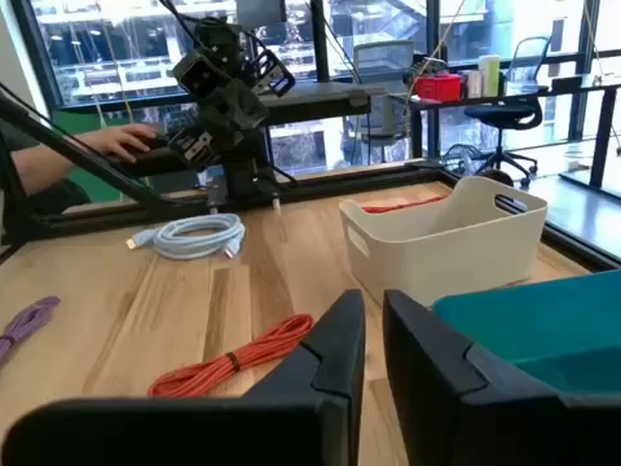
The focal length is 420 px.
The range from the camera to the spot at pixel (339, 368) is 6.5 centimeters.
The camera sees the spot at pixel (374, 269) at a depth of 40.5 centimeters.
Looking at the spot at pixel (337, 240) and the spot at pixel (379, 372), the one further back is the spot at pixel (337, 240).
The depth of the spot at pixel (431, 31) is 339.9 centimeters.
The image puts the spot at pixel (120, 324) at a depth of 44.8 centimeters.
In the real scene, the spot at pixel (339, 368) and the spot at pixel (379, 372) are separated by 28.7 centimeters, point to point.
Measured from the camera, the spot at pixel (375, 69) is 312.6 centimeters away.
